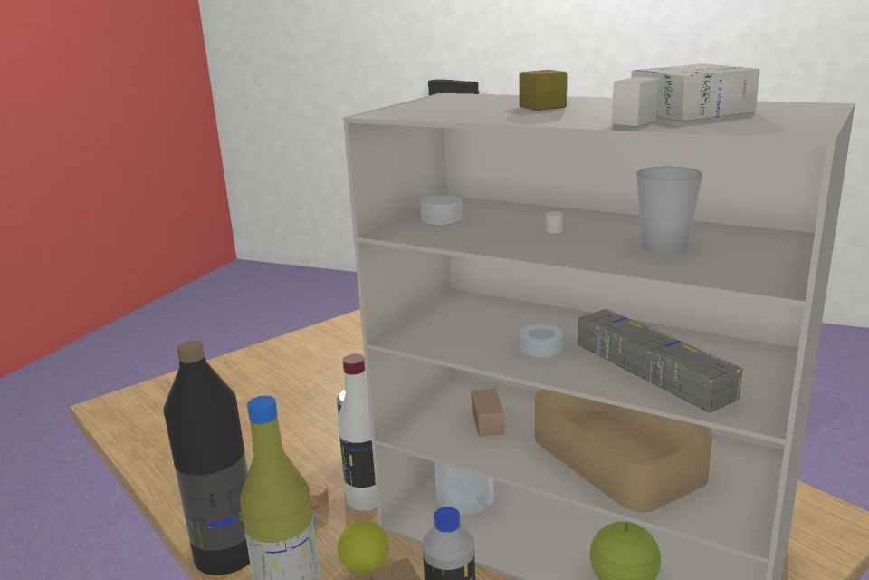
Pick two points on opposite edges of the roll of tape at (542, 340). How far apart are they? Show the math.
Real size ~ 5.0 cm
Edge pixels: (520, 340), (562, 340)
Size in the image = 562 - 520 = 42 px
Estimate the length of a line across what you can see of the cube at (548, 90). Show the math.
Real size ~ 5.2 cm
Edge pixels: (519, 90), (566, 90)
Size in the image = 566 - 519 = 47 px
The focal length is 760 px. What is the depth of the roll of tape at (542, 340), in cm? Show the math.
Distance = focal length * real size / size in the image = 760 * 5.0 / 42 = 90.5 cm
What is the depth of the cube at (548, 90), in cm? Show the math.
Distance = focal length * real size / size in the image = 760 * 5.2 / 47 = 84.1 cm
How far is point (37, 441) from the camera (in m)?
2.86
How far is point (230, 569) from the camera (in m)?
0.99
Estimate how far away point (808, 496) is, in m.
1.08
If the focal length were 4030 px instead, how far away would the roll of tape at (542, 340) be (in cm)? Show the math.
Distance = focal length * real size / size in the image = 4030 * 5.0 / 42 = 479.8 cm
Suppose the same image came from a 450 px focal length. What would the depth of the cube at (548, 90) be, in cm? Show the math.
Distance = focal length * real size / size in the image = 450 * 5.2 / 47 = 49.8 cm
